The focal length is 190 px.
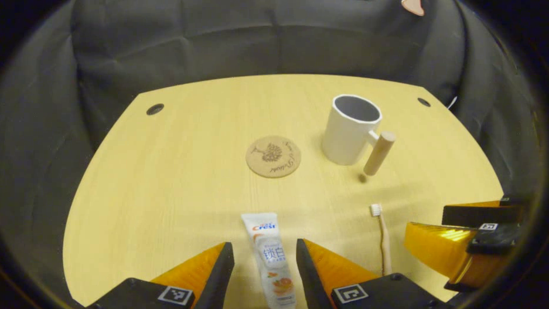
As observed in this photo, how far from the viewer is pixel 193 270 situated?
9.0 centimetres

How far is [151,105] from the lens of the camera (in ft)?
1.534

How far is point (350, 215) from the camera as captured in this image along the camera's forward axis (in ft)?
0.808

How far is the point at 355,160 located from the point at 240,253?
0.250 metres

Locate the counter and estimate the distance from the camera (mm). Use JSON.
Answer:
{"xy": [164, 178], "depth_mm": 284}

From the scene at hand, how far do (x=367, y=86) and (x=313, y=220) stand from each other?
1.792ft

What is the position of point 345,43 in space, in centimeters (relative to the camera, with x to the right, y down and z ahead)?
(26.8, -45.7, 52.5)

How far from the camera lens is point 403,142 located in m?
0.353

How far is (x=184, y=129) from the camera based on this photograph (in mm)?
377

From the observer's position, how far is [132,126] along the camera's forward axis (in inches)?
15.36

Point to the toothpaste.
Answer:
(271, 265)

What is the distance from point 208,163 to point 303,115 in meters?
0.242

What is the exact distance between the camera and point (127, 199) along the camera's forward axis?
246mm

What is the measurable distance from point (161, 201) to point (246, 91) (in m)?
0.395

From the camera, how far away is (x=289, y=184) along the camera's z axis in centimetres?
28.7

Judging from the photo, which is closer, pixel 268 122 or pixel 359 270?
pixel 359 270

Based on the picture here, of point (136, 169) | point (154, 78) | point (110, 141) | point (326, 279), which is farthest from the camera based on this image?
point (154, 78)

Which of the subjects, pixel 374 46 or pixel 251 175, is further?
pixel 374 46

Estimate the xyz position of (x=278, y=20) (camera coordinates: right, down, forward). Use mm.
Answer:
(25, -515, 476)
